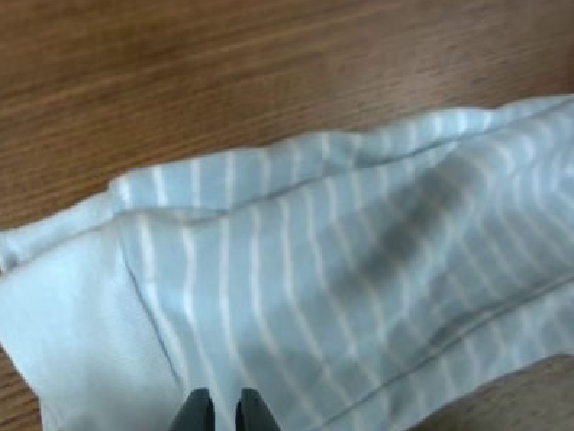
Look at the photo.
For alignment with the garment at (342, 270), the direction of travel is right.
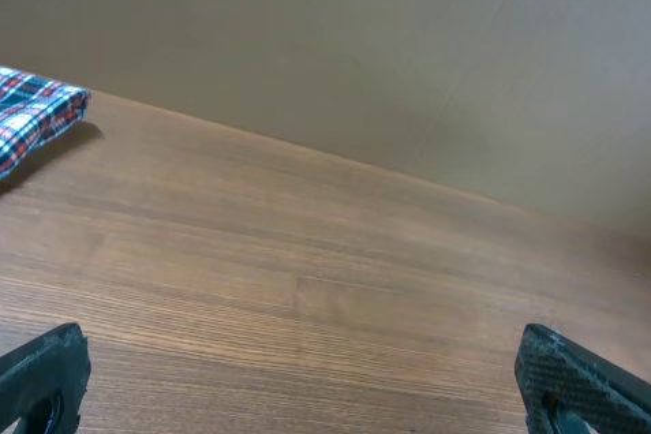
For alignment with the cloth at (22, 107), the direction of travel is left.
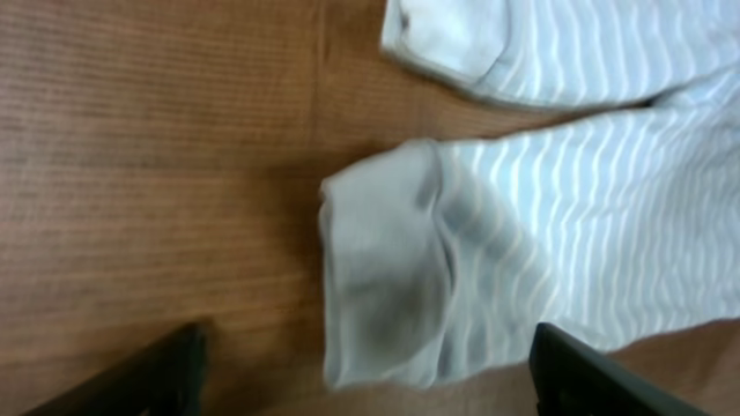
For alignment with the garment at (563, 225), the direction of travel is right.
